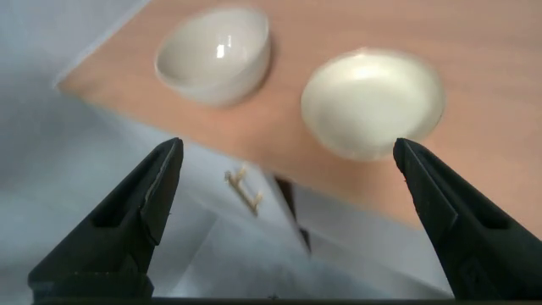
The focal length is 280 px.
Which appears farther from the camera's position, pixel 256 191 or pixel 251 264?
pixel 251 264

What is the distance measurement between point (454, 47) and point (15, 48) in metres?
0.675

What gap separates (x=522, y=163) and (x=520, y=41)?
18.3cm

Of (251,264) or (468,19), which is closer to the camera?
(468,19)

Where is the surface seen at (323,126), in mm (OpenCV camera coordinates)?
(65, -29, 329)

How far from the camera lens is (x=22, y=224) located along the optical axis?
1.812 feet

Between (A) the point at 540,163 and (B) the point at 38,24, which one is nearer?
(A) the point at 540,163

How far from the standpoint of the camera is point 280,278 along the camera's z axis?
38.45 inches

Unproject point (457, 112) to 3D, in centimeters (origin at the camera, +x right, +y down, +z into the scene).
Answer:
(20.5, -4.2, 29.9)

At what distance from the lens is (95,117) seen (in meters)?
0.603

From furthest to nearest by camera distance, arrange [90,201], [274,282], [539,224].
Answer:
1. [274,282]
2. [90,201]
3. [539,224]

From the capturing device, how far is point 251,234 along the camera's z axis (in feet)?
3.577

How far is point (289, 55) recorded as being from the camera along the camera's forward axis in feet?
1.398

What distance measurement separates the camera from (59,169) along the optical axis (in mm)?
578

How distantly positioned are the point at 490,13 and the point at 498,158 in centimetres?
24.4

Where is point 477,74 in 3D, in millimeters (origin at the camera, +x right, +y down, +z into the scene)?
(243, -89, 321)

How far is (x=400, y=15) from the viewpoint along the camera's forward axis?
42.0cm

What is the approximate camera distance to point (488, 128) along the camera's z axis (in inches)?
11.00

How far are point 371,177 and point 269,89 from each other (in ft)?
0.624

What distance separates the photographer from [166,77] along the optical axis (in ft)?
1.149

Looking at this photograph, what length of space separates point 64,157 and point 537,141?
75.2 cm

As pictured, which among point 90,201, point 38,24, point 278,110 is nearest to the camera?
point 278,110

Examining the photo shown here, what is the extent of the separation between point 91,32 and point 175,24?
0.163 m
